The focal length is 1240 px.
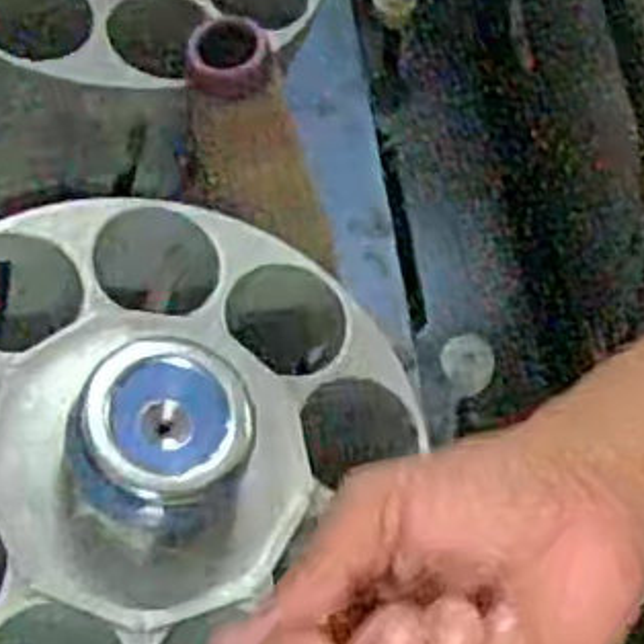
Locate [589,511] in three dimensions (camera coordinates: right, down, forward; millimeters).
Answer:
(72, 51, 336)

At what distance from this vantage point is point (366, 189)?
111.3 cm

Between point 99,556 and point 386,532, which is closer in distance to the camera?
point 386,532

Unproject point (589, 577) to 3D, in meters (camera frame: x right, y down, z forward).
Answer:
(0.072, 0.069, 0.336)

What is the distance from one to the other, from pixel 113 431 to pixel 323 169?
64.3 cm

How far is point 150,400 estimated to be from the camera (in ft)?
1.601

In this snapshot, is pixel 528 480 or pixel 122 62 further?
pixel 122 62

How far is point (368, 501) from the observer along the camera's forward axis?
33.6cm

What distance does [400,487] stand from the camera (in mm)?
336

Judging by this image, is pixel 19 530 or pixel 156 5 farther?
pixel 156 5

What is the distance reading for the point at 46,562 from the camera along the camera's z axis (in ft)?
1.620

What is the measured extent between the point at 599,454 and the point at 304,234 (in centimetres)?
80.5

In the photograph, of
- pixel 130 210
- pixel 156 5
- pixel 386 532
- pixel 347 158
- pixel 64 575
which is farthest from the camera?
pixel 347 158

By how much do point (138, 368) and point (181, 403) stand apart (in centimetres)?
2.3

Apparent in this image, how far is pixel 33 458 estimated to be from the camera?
0.512 meters

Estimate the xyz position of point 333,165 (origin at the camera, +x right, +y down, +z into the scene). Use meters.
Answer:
(0.010, -0.139, 1.092)

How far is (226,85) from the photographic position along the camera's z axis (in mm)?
562

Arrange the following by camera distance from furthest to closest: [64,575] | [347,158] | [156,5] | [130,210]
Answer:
[347,158]
[156,5]
[130,210]
[64,575]

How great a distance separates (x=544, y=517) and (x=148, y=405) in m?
0.200

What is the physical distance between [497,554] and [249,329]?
300 millimetres

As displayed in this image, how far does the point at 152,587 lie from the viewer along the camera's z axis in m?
0.498

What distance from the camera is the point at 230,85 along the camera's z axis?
56.2 centimetres

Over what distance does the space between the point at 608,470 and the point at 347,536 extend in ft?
0.239
